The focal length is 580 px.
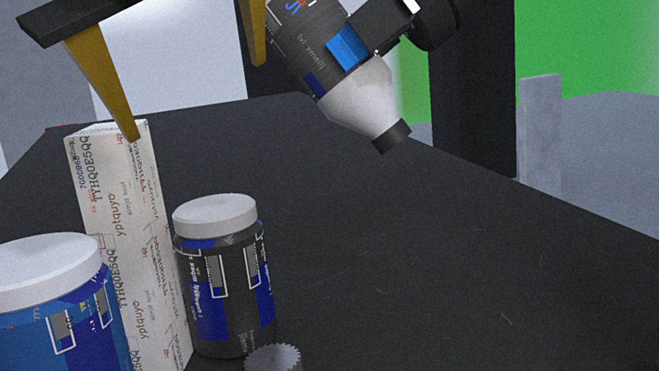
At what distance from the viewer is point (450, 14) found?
1.334 feet

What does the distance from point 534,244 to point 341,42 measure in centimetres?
30.9

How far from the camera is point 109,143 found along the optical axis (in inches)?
14.36

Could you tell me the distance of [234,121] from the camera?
145.1 centimetres

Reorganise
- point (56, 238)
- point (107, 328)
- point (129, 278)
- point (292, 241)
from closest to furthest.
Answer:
point (107, 328) < point (56, 238) < point (129, 278) < point (292, 241)

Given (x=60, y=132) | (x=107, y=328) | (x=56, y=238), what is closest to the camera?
(x=107, y=328)

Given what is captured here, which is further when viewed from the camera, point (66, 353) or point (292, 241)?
point (292, 241)

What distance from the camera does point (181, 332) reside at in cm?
43.5

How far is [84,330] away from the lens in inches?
12.21

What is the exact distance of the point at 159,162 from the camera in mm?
1104

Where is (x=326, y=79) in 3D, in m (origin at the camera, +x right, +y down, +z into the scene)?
(-0.002, -0.075, 0.412)

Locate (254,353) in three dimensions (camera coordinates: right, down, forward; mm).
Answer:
(-55, 122, 422)

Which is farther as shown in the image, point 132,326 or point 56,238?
point 132,326

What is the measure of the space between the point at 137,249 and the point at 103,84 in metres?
0.151

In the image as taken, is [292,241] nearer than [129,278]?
No

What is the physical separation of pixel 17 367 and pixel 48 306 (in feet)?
0.110

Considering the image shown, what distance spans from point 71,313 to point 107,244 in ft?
0.288

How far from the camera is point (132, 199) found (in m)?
0.375

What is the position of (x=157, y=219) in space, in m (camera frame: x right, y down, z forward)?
(-0.120, 0.024, 0.407)

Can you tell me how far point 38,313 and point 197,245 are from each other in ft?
0.424

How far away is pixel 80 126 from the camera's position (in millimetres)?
1630

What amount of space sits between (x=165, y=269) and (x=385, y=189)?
0.433 meters

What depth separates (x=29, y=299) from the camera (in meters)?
0.292
